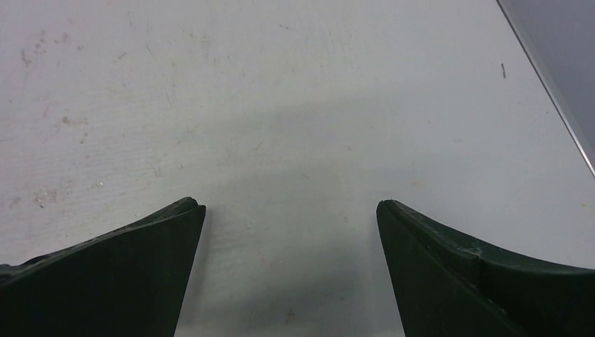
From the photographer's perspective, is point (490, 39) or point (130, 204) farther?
point (490, 39)

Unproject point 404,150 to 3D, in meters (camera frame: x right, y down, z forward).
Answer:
(0.070, -0.011, 0.194)

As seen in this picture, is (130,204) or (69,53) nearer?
(130,204)

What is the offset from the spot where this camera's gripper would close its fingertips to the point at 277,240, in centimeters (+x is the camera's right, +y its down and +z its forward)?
(-0.7, 2.1, 1.7)

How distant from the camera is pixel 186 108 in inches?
7.28

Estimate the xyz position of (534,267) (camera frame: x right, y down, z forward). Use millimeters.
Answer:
(51, 21, 64)

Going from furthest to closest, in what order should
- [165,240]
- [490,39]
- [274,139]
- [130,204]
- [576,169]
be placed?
[490,39], [576,169], [274,139], [130,204], [165,240]

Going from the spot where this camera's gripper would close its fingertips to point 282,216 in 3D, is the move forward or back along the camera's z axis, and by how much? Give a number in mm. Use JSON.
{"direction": "forward", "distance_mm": 22}

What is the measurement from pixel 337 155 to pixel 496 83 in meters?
0.139

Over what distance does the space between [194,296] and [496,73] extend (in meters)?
0.253

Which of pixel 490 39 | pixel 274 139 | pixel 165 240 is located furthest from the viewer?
pixel 490 39

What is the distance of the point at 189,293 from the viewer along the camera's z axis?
0.152 metres

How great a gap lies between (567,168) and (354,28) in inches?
6.94

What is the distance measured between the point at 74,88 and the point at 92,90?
0.035 feet

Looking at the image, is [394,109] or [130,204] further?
[394,109]

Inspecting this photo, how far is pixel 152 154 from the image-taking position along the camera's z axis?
6.81 inches

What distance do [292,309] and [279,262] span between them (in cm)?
2.4

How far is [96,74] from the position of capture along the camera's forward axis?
0.606ft

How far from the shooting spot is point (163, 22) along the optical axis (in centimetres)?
20.3

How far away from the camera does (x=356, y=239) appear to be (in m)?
0.172

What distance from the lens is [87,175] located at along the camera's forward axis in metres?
0.165

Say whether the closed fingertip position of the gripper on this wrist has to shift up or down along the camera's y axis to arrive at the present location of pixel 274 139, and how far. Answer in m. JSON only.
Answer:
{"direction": "up", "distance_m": 0.036}

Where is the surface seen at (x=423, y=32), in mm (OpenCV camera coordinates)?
(97, -103, 229)

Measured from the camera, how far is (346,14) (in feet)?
0.741

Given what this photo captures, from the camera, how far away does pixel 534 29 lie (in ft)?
0.874

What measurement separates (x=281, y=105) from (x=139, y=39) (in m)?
0.102

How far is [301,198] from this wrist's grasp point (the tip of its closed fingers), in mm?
27
